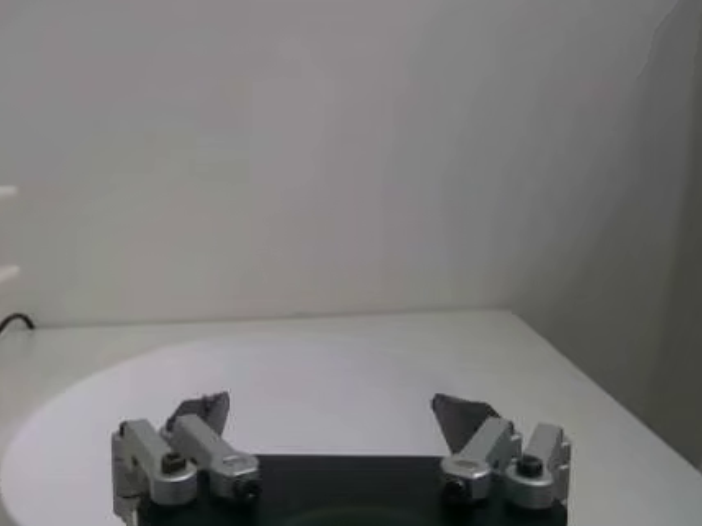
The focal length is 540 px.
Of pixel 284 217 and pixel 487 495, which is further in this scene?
pixel 284 217

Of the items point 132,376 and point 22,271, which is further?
point 22,271

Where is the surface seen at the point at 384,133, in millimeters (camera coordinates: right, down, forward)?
(37, -148, 623)

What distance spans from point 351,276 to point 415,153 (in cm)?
16.3

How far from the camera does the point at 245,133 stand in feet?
2.011

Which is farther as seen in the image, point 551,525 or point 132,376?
point 132,376

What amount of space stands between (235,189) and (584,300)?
44.9 cm

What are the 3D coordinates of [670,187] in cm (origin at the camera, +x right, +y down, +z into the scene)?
(37.3, -8.8, 66.1)

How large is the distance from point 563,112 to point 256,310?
0.426 m

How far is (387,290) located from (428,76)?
25.2 cm

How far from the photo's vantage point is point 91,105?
0.597 metres

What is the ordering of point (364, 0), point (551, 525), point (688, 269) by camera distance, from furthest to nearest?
point (688, 269)
point (364, 0)
point (551, 525)

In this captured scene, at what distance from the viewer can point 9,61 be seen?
0.582 m

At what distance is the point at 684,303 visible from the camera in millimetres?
696

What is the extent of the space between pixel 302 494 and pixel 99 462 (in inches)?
10.10

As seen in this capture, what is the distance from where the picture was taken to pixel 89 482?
0.311 meters

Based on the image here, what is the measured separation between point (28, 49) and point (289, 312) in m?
0.424

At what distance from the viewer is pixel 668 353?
710 millimetres

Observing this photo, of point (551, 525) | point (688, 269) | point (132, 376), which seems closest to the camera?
point (551, 525)

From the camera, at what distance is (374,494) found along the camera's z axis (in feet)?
0.466

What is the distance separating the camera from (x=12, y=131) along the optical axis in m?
0.598

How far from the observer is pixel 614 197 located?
65.9 centimetres

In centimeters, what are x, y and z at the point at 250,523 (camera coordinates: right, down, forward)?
(-2.5, 6.3, 12.7)
